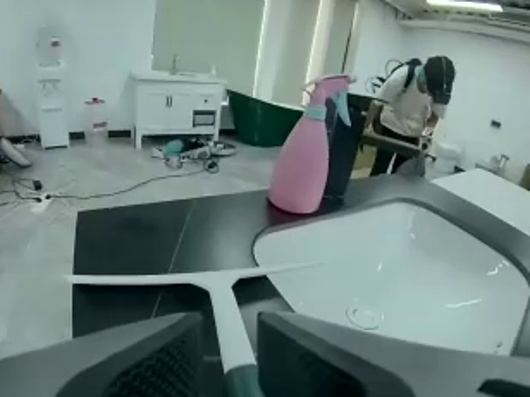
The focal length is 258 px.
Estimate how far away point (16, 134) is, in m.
2.381
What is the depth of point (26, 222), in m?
1.353
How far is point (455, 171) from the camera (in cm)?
383.0
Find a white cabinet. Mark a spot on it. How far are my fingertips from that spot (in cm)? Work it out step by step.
Where the fingertips would meet: at (256, 306), depth ≈ 11.0 cm
White cabinet: at (172, 110), depth ≈ 275.6 cm
Forward = object depth − fingertip depth = 275.6 − 11.0 = 264.6 cm
Right of the fingertips ≈ -73.0 cm
Down from the fingertips ≈ -90.6 cm
Distance = √(forward² + right² + down²) = √(264.6² + (-73.0)² + (-90.6)²) = 289.1 cm
